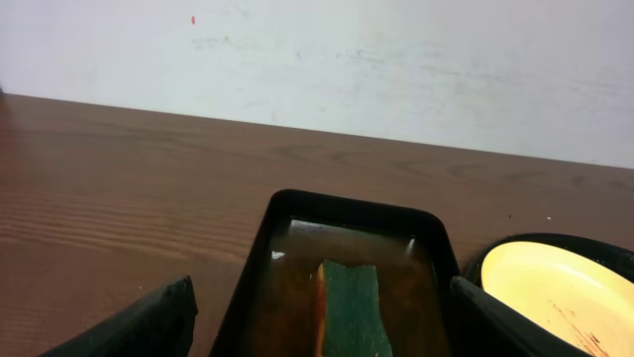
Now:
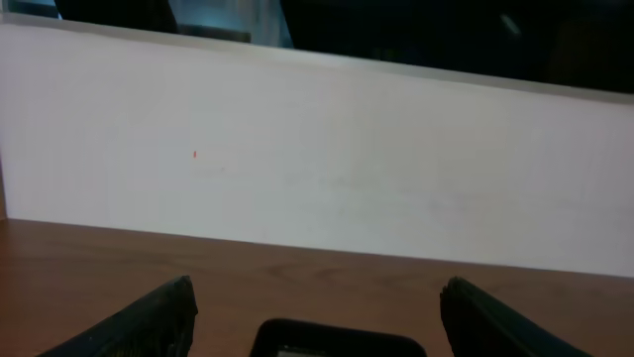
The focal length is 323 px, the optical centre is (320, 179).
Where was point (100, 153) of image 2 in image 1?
[84, 18]
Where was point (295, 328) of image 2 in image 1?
[308, 199]
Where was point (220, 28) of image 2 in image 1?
out of view
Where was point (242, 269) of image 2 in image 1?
[251, 149]
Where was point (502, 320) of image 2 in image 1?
on the gripper
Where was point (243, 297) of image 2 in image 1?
[253, 174]
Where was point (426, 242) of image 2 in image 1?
[445, 129]
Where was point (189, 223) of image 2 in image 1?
[193, 103]
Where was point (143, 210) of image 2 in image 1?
[142, 88]
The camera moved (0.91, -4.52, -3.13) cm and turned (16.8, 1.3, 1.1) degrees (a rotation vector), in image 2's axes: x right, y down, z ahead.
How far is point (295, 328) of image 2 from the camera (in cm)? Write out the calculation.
Same point in image 1: (308, 199)
Lens distortion: small
Corrected for the turn = (308, 199) rotated by (-16.8, -1.3, -1.1) degrees = (301, 299)
Parallax in y = 299 - 328 = -29 px
Pixels from centre = 299 - 179 = 120 px
Depth = (focal length × move down - pixels from centre × move ahead) / parallax = (323 × (-4.52) - 120 × (-3.13)) / (-29) = (-1459.96 - (-375.6)) / (-29) = -1084.36 / (-29) = 37.4 cm
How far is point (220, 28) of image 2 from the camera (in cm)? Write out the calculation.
Same point in image 1: out of view, so can't triangulate
Depth by eye ≈ 56.5 cm
